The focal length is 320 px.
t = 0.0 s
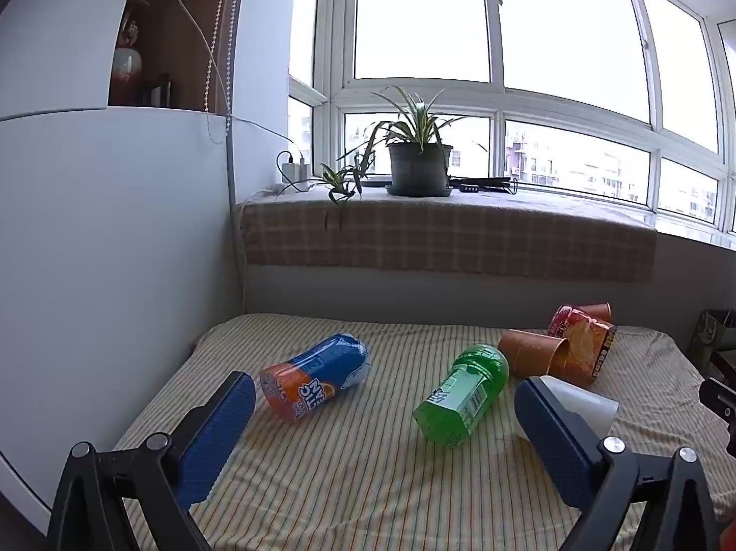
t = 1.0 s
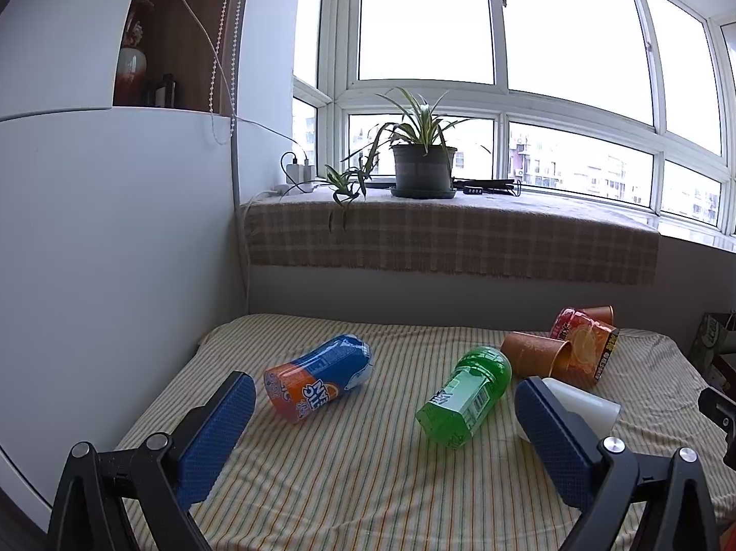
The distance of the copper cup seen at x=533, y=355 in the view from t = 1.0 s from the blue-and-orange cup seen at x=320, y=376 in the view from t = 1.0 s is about 25 centimetres.
